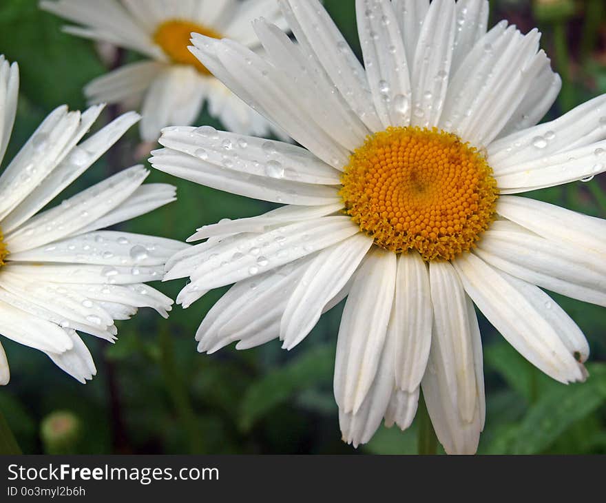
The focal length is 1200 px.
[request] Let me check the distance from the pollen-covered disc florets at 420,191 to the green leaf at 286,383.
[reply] 0.078 meters
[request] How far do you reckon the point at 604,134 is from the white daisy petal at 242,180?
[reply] 0.061 meters
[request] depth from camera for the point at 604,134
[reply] 0.202 meters
